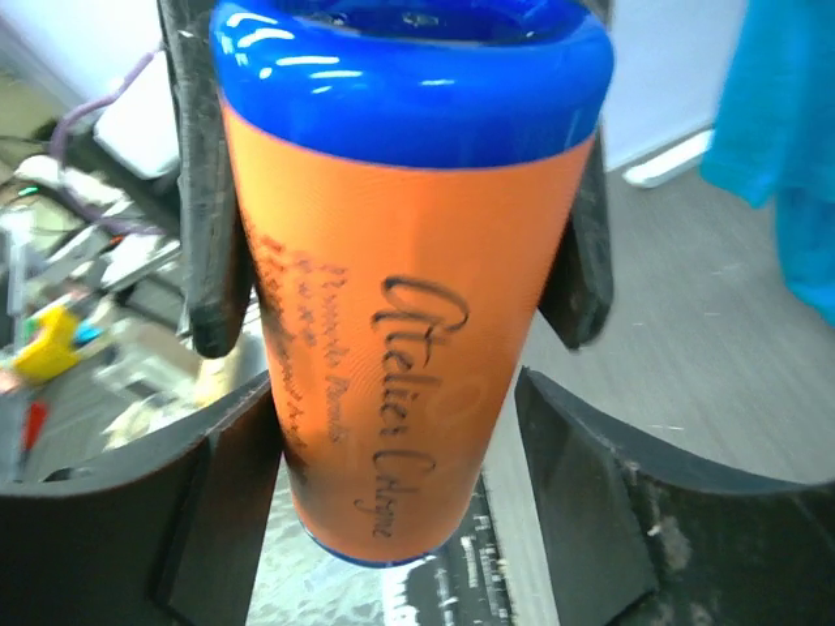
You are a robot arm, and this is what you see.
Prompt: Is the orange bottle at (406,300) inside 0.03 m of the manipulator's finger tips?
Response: no

